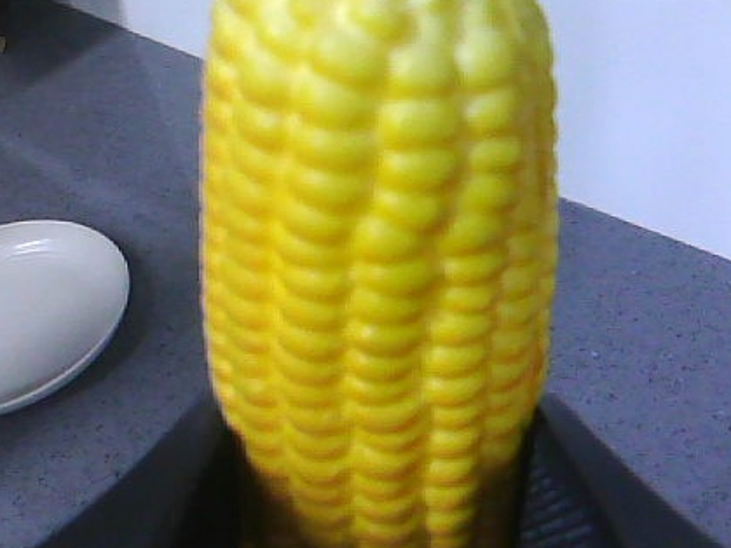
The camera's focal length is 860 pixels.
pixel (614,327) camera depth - 63.9 centimetres.
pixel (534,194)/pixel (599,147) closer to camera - Pixel (534,194).
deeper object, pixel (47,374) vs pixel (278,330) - Pixel (47,374).
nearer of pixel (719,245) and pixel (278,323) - Pixel (278,323).
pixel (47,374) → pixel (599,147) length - 45.8 centimetres.
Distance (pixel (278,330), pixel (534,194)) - 2.9 centimetres.
